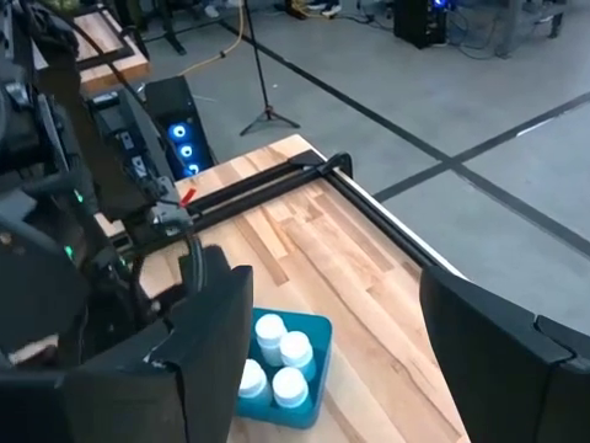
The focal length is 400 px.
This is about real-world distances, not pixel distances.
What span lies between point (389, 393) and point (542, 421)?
48.1cm

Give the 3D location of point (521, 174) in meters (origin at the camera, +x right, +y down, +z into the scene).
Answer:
(1.199, -0.250, 2.068)

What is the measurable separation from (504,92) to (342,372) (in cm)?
281.0

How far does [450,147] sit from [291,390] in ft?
7.186

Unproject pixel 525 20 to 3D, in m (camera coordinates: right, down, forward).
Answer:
(1.879, -1.638, 3.167)

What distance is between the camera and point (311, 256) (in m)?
0.685

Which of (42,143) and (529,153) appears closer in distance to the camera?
(42,143)

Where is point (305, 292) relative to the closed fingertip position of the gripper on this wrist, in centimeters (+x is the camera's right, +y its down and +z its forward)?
(0.3, 9.3, 52.3)

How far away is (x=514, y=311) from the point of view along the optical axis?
76 mm

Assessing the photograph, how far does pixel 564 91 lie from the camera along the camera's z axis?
8.580 feet

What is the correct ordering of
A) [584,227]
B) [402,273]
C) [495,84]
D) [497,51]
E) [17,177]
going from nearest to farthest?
[17,177]
[402,273]
[584,227]
[495,84]
[497,51]

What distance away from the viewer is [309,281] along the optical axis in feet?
2.124

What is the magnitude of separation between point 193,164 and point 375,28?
8.975 ft

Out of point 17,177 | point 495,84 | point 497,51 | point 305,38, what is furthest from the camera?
point 305,38

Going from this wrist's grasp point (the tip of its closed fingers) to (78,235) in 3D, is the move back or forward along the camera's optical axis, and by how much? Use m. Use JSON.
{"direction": "forward", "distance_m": 0.136}

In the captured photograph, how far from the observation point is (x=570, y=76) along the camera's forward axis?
8.995ft

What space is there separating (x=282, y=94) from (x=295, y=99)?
15.1 cm

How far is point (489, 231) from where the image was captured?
1812mm

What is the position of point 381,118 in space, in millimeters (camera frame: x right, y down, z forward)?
(586, -694, 2688)

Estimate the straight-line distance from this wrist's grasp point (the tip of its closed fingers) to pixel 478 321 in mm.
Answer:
38

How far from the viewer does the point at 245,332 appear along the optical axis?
0.096 m

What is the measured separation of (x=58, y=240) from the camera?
217 millimetres

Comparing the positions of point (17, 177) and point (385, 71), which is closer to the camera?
point (17, 177)

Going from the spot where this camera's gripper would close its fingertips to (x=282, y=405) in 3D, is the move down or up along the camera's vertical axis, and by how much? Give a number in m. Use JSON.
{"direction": "down", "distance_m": 0.189}

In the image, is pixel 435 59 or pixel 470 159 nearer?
pixel 470 159

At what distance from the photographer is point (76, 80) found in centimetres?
47.8

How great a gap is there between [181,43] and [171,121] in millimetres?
2856
